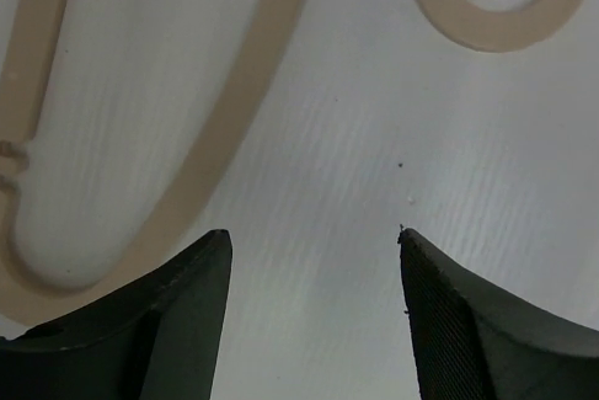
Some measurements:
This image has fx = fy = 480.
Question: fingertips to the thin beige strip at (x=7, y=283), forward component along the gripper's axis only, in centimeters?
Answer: 1.8cm

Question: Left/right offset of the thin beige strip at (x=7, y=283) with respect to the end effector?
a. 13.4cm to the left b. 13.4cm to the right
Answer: a

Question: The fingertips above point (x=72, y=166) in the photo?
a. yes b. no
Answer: b

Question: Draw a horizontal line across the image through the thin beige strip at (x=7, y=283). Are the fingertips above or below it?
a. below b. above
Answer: b

